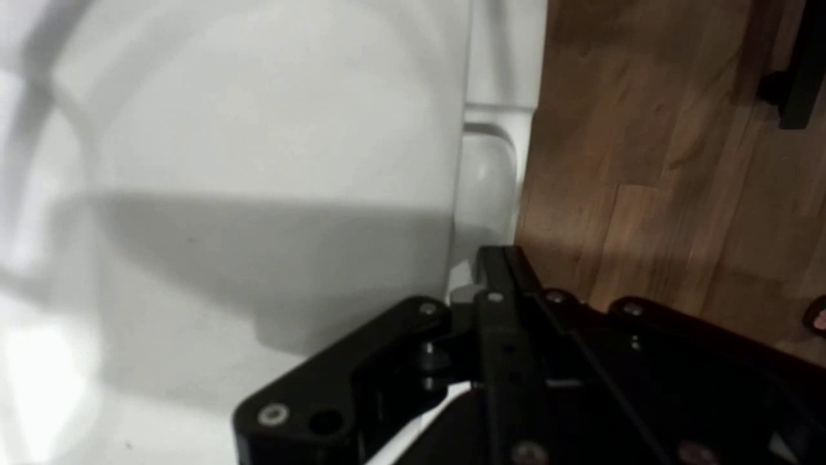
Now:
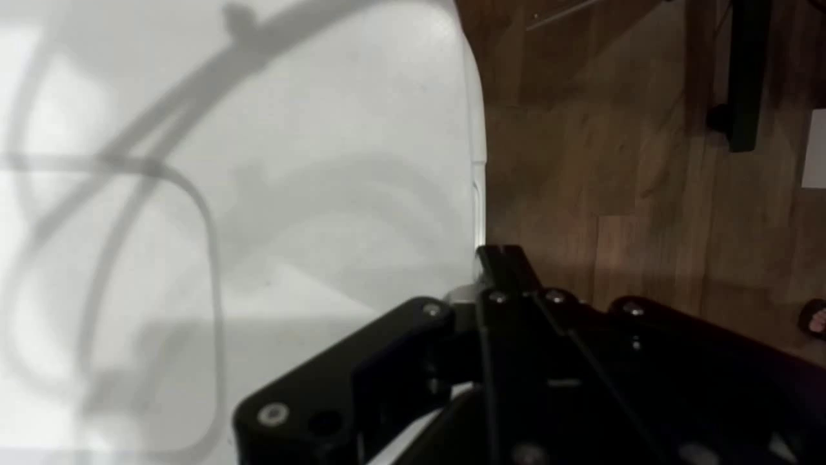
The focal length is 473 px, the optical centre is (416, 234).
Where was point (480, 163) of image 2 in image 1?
[526, 109]
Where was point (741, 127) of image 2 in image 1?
[797, 101]
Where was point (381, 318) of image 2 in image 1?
on the gripper
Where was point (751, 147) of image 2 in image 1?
[803, 125]
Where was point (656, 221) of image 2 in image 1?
[680, 196]
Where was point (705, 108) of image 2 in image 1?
[759, 74]
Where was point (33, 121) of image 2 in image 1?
out of view
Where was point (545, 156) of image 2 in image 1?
[572, 109]
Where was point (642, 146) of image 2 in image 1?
[681, 110]
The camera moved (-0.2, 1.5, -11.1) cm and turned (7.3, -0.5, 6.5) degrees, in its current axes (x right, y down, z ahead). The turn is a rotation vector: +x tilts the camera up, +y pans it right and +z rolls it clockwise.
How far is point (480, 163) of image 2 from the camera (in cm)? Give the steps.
Same point in image 1: (526, 109)
Lens distortion: small
Corrected for the turn = (526, 109) rotated by (-7.3, 0.5, -6.5) degrees = (516, 160)
Disparity in x = 516 − 480 = 36 px
Pixels from centre = 516 − 416 = 100 px
Depth = (focal length × move right − pixels from centre × move ahead) ÷ disparity = (473 × (-0.2) − 100 × (-11.1)) ÷ 36 = (-94.6 − (-1110)) ÷ 36 = 1015.4 ÷ 36 = 28.2 cm
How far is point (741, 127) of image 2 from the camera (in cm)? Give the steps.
Same point in image 1: (797, 101)
Lens distortion: small
Corrected for the turn = (797, 101) rotated by (-7.3, 0.5, -6.5) degrees = (778, 122)
Disparity in x = 778 − 741 = 37 px
Pixels from centre = 778 − 416 = 362 px
Depth = (focal length × move right − pixels from centre × move ahead) ÷ disparity = (473 × (-0.2) − 362 × (-11.1)) ÷ 37 = (-94.6 − (-4018.2)) ÷ 37 = 3923.6 ÷ 37 = 106.0 cm
